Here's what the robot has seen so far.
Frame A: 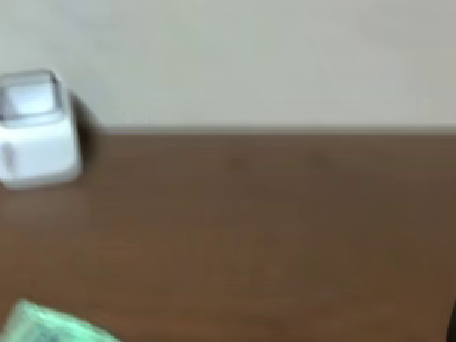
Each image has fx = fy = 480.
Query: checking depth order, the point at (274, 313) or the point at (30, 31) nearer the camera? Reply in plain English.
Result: The nearer one is the point at (274, 313).
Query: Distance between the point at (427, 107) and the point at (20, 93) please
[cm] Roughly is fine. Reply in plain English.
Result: Roughly 48 cm.
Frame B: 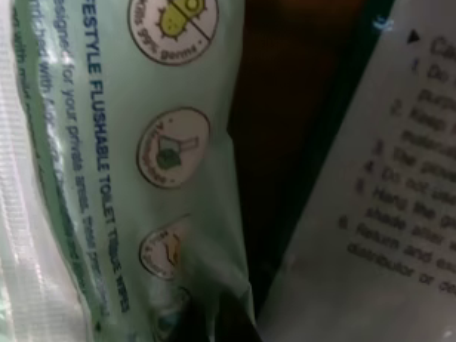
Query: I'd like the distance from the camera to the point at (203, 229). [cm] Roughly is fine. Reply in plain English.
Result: The point at (203, 229) sits about 9 cm away.
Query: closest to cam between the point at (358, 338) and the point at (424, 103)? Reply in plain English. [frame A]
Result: The closer one is the point at (358, 338).
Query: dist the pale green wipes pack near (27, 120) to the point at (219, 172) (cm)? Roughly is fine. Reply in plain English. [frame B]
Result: Looks like 3 cm.
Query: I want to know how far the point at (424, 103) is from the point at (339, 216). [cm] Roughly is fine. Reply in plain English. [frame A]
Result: They're about 24 cm apart.
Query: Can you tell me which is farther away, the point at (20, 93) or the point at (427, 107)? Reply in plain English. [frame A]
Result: The point at (427, 107) is farther.
